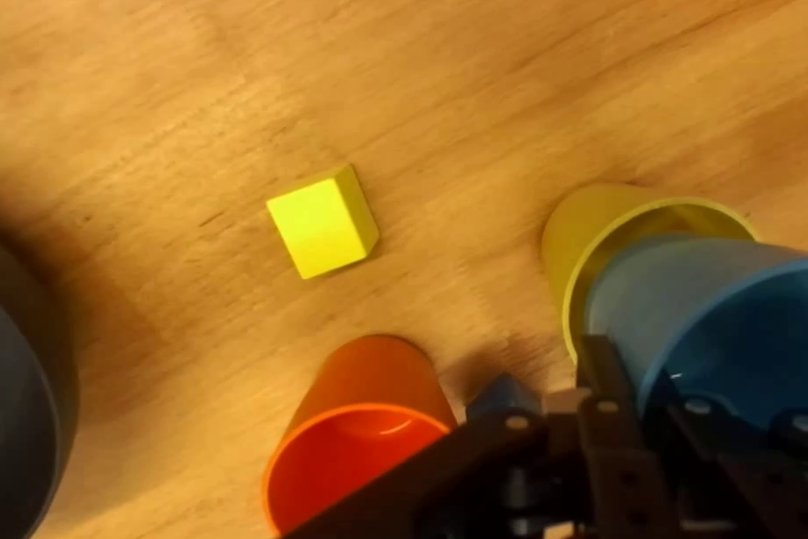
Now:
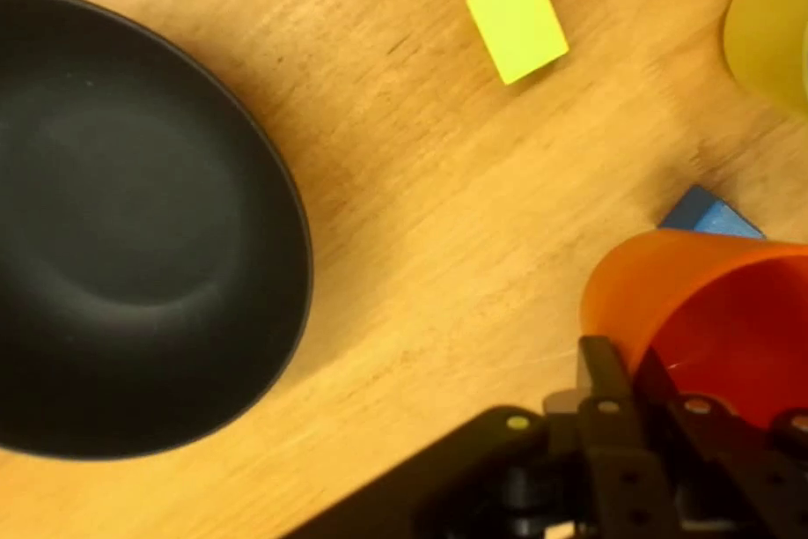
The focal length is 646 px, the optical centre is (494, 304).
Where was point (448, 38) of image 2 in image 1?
[263, 218]
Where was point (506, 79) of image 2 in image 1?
[302, 272]
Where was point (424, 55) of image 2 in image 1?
[238, 230]
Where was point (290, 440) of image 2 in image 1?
out of view
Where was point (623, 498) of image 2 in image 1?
on the gripper
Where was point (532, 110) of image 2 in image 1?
[345, 291]
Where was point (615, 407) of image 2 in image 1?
on the gripper
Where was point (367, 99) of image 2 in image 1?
[176, 264]
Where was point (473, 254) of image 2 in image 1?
[278, 415]
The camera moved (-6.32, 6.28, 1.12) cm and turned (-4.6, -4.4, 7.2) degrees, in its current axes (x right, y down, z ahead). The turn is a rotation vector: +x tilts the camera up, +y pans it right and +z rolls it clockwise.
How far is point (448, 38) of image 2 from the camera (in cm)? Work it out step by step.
Same point in image 1: (263, 218)
Lens distortion: small
With the camera's turn undone = (263, 218) rotated by (4.6, 4.4, -7.2) degrees = (303, 194)
Parallax in y = 194 - 38 = 156 px
Pixels from centre = 194 - 304 = -110 px
Depth = (focal length × move down - pixels from centre × move ahead) / parallax = (646 × 6.28 - (-110) × 1.12) / 156 = (4056.88 - (-123.2)) / 156 = 4180.08 / 156 = 26.8 cm
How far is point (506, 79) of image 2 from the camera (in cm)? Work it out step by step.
Same point in image 1: (302, 272)
Lens distortion: small
With the camera's turn undone = (302, 272) rotated by (4.6, 4.4, -7.2) degrees = (348, 242)
Parallax in y = 242 - 79 = 163 px
Pixels from centre = 242 - 304 = -62 px
Depth = (focal length × move down - pixels from centre × move ahead) / parallax = (646 × 6.28 - (-62) × 1.12) / 163 = (4056.88 - (-69.44)) / 163 = 4126.32 / 163 = 25.3 cm
